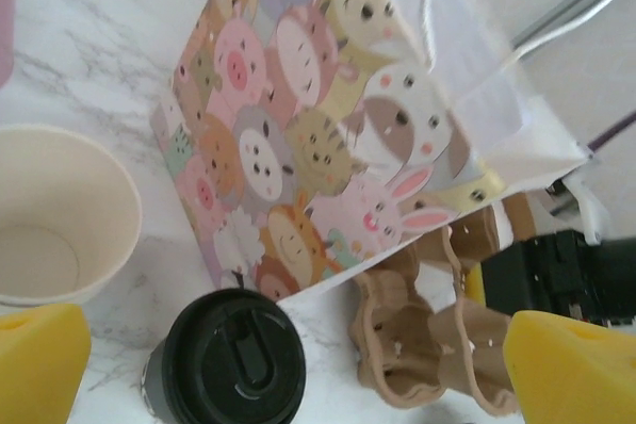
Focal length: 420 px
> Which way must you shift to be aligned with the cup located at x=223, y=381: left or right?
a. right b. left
b. left
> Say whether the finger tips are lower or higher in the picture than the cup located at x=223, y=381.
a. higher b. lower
a. higher
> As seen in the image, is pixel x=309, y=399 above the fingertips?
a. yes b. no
b. no
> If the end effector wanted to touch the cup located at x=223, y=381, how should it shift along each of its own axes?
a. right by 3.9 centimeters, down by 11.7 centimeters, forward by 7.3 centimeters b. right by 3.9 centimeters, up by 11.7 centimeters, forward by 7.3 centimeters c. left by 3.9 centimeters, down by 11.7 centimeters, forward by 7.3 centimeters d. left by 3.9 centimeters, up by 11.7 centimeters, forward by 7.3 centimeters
c. left by 3.9 centimeters, down by 11.7 centimeters, forward by 7.3 centimeters
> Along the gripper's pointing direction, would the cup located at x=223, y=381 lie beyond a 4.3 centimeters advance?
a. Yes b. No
a. Yes
